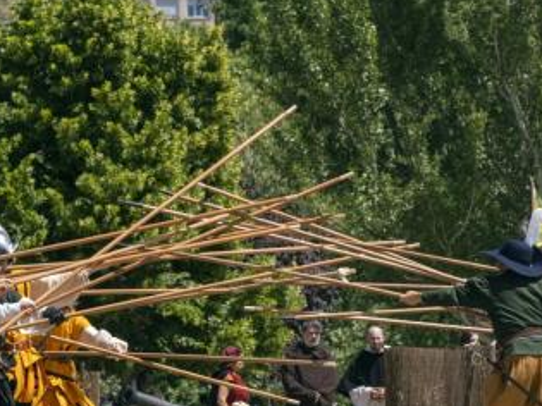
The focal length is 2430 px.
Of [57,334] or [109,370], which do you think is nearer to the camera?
[57,334]

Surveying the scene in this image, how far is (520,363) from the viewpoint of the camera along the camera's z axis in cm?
1439

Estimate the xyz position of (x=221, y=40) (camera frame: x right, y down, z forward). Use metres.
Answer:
(-0.72, -2.36, 35.39)

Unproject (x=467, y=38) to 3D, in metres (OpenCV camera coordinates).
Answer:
(2.62, -2.19, 32.50)

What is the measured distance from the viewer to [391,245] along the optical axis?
16.1 m

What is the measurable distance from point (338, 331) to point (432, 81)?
5.02 m

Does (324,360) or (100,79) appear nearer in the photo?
(324,360)

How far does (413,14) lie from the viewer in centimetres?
3485

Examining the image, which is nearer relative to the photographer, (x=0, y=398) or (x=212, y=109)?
(x=0, y=398)

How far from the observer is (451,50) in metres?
33.7

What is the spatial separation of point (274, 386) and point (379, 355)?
60.1ft

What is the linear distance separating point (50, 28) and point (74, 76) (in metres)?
0.75

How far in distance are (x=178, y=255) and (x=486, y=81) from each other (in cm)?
1823

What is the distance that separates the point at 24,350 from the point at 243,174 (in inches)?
1057

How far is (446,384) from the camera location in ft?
58.6

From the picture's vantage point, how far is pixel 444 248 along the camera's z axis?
32.6m

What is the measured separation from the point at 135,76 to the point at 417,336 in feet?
17.7

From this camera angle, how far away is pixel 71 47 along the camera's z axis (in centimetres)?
3431

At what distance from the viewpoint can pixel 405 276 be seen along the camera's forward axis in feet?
97.3

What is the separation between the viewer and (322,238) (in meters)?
16.0

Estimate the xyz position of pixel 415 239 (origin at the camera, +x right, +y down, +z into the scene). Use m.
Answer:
(1.94, 0.50, 32.64)
